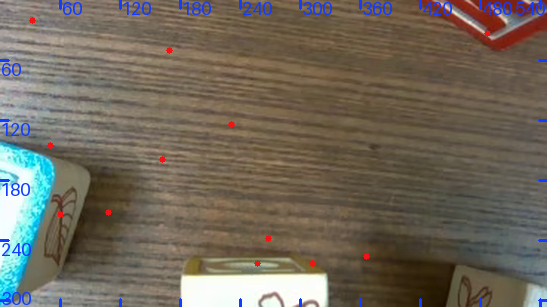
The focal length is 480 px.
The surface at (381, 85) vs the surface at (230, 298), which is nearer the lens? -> surface at (230, 298)
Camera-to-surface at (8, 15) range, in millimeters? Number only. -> 117
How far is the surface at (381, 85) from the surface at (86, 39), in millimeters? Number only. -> 76
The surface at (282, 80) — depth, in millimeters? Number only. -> 125
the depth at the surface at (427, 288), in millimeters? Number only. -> 125
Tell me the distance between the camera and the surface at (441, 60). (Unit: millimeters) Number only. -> 132
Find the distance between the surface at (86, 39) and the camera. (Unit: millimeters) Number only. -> 119
